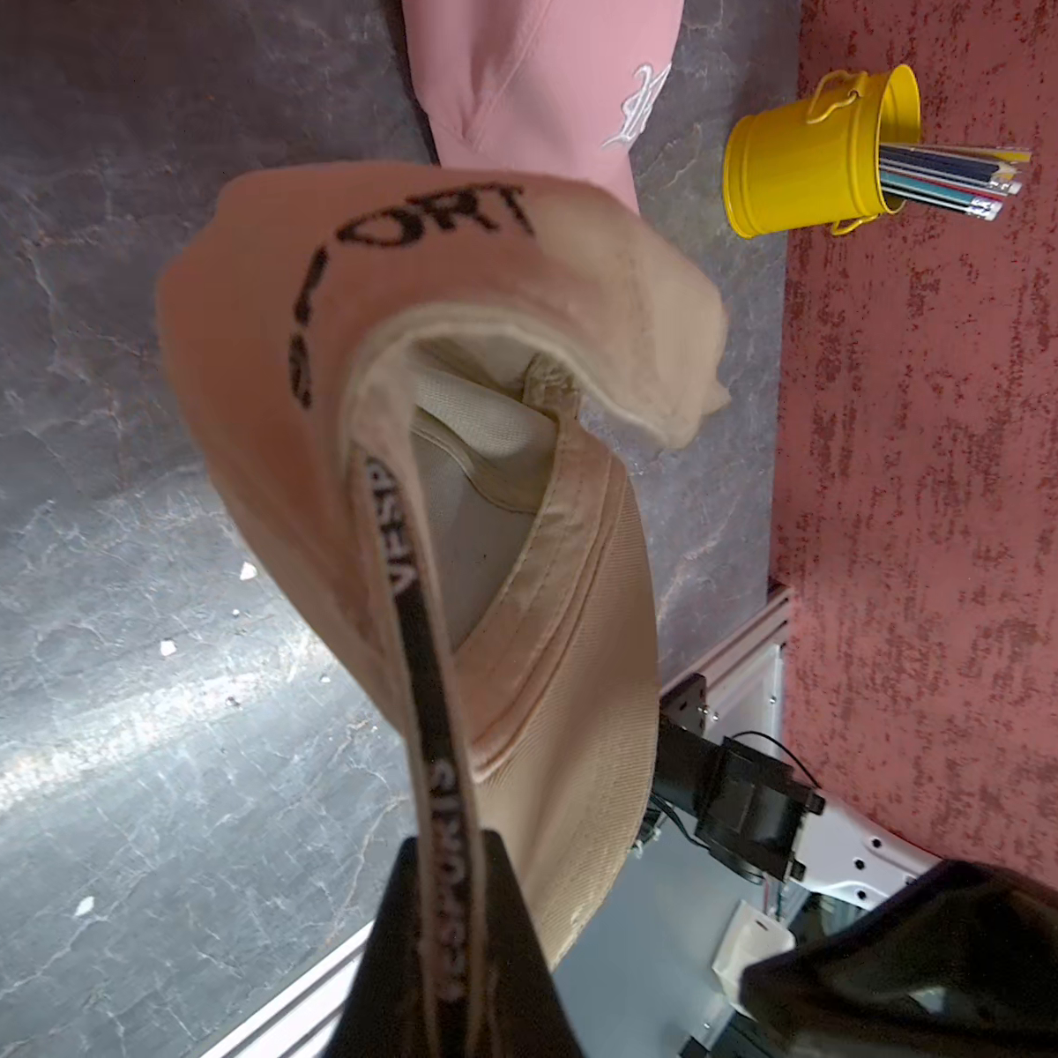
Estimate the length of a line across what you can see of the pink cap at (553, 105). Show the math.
True span ≈ 12.0 cm
Edges: (422, 105), (651, 105)
Span in the image = 651 − 422 = 229 px
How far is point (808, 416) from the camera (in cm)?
67.8
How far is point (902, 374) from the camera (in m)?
0.602
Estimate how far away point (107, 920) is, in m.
0.282
